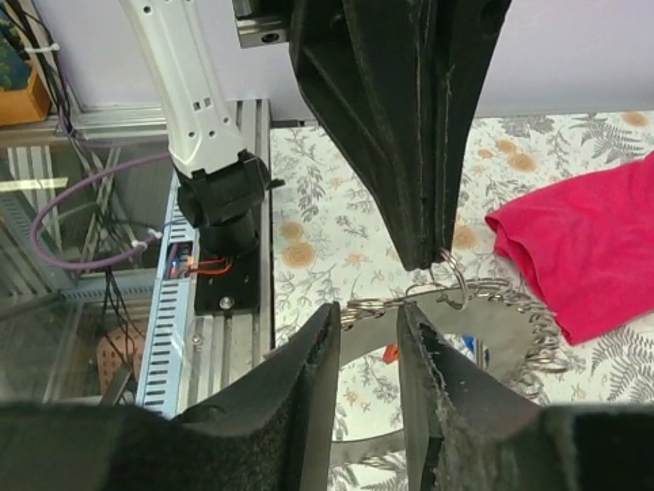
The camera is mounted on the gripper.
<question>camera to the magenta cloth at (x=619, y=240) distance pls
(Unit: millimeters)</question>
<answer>614 millimeters</answer>
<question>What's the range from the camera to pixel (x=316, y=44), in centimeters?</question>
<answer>16.3 centimeters</answer>
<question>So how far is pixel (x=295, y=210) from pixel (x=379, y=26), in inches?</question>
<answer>22.4 inches</answer>
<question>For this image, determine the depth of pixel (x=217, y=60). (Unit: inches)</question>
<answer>31.5 inches</answer>
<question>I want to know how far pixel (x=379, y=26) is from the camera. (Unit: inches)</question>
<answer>4.9 inches</answer>
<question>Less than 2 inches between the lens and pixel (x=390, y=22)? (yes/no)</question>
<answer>No</answer>
